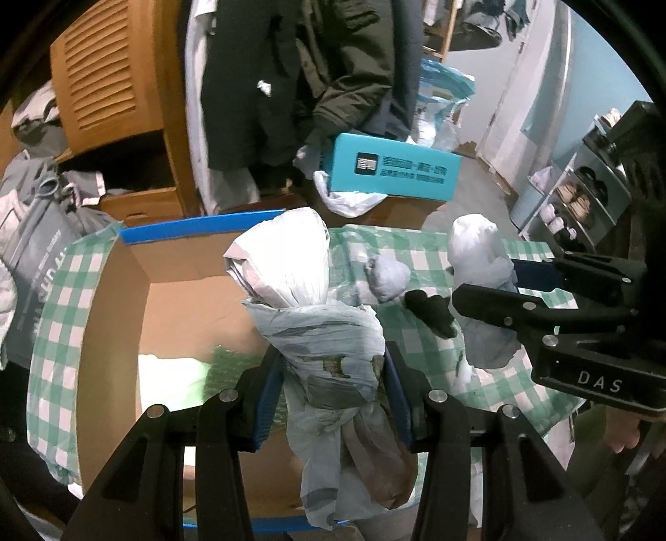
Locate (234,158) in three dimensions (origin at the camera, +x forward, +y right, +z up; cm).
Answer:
(50.5, -21.9, 25.3)

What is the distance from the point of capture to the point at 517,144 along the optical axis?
1285 mm

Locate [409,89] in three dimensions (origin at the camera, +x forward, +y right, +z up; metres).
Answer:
(0.442, 0.168, 0.399)

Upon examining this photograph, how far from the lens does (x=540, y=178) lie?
1012 millimetres

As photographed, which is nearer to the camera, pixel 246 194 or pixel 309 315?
pixel 309 315

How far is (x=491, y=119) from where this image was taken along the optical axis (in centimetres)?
139.2

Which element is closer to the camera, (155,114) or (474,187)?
(155,114)

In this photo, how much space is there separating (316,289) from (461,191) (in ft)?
4.923

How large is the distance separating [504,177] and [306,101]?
1680 millimetres

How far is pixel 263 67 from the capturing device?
411mm

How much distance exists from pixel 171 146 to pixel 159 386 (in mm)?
635

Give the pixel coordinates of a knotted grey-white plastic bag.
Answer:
[316, 325]

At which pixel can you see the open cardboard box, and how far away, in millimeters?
[179,300], 312 millimeters

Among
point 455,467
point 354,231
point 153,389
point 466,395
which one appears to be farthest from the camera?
point 354,231

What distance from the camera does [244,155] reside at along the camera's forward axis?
516mm

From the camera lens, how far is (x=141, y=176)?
75.3cm

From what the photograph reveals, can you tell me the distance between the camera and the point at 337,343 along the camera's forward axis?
9.3 cm

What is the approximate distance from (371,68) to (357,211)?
333mm

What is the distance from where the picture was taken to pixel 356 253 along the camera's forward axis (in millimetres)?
376
